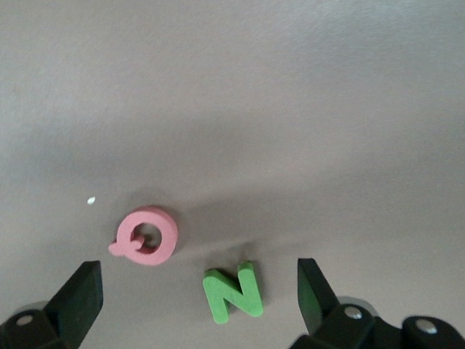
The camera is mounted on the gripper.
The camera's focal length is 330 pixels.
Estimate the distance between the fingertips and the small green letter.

3.4 cm

